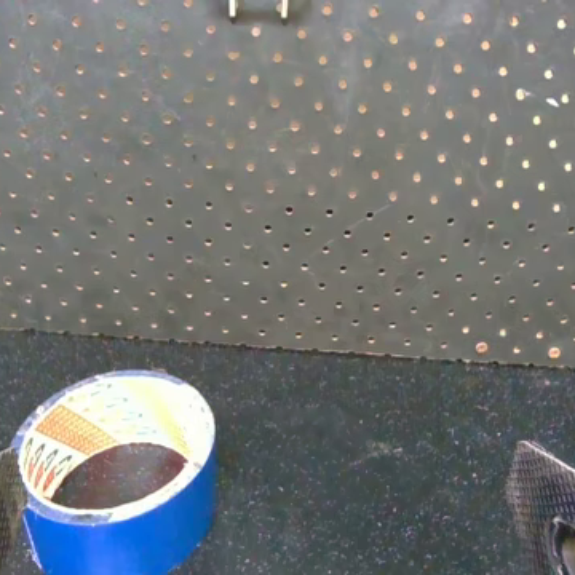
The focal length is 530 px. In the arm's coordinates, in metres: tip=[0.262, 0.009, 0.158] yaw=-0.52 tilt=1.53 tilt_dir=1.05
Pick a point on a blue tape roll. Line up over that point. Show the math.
Blue tape roll: at (134, 511)
Where the gripper would land: below the image
Error right in the image ≈ -0.047 m
Error up in the image ≈ 0.060 m
Image right, in the arm's axes = (cos(yaw), sin(yaw)) = (cos(-0.52), sin(-0.52)) = (0.868, -0.497)
Image up, in the arm's axes = (-sin(yaw), cos(yaw)) = (0.497, 0.868)
Move = error right · image right + error up · image up = -0.047 · (0.868, -0.497) + 0.060 · (0.497, 0.868) = (-0.011, 0.075) m
Target = tip + move = (0.262, 0.009) + (-0.011, 0.075) = (0.251, 0.084) m
Length of the move = √((-0.011)² + 0.075²) = 0.076 m
Lined up already (within 0.02 m)? 0.076 ≥ 0.02, so no
